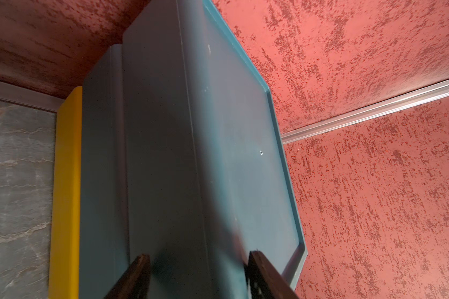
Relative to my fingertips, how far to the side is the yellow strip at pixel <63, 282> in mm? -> 123 mm to the left
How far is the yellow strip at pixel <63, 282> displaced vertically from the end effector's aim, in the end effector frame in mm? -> 78 mm down
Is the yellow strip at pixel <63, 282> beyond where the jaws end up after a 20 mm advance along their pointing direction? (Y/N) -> Y
